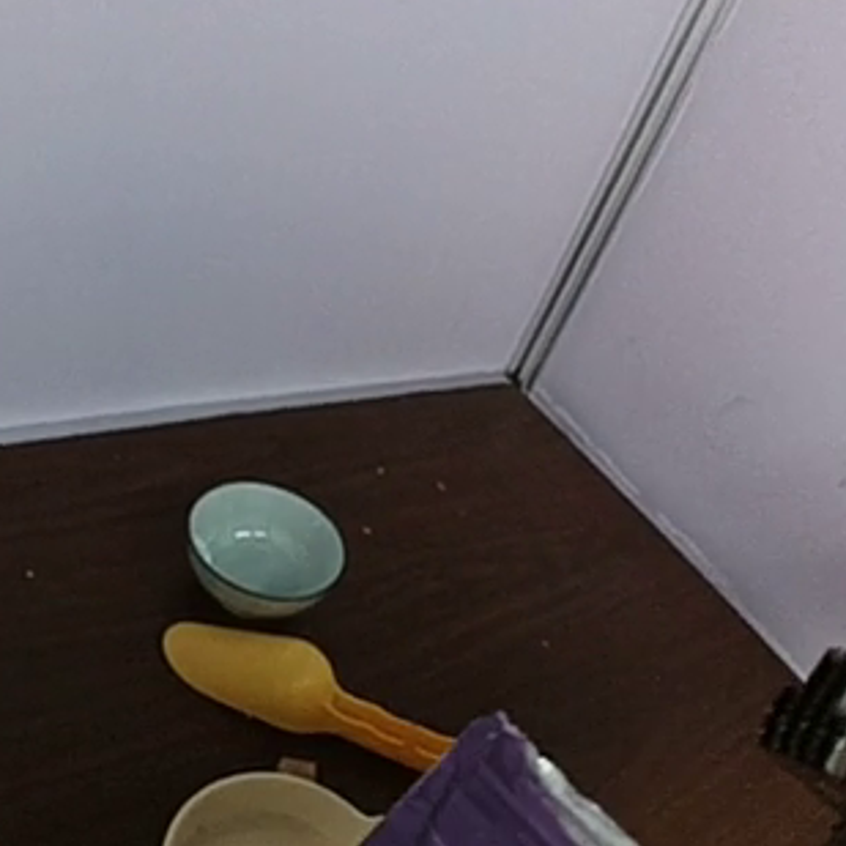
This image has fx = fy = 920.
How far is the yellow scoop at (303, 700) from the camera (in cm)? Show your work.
Actual size: about 5.5 cm
Opposite edges: (293, 733), (320, 652)
Apparent size = sqrt((320 - 293)^2 + (733 - 652)^2) = 85 px
Depth = focal length * actual size / apparent size = 920 * 5.5 / 85 = 59.5 cm
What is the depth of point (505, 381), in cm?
106.0
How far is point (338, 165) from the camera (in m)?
0.745
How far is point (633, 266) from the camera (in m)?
0.972
